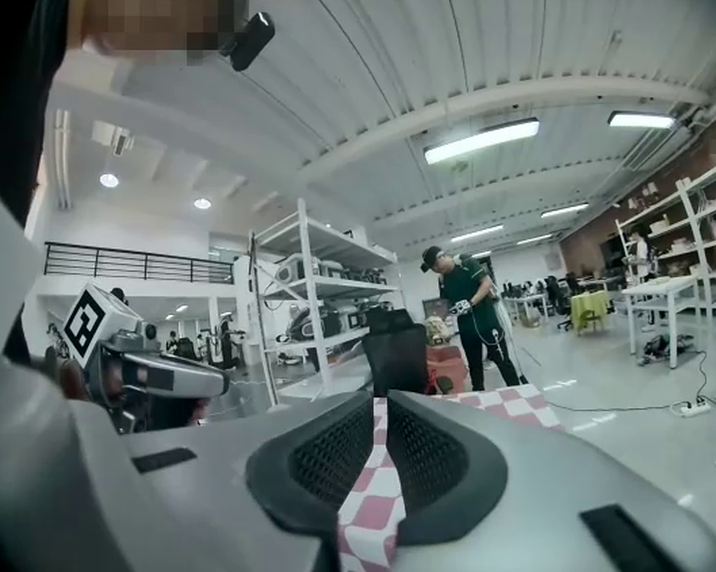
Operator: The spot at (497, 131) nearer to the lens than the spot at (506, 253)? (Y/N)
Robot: Y.
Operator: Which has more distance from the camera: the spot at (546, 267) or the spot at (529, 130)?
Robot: The spot at (546, 267).
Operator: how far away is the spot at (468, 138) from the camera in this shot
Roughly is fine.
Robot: 1.5 metres.
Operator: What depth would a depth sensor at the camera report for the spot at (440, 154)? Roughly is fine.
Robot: 1.7 metres.
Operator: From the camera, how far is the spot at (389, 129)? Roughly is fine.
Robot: 1.7 metres.
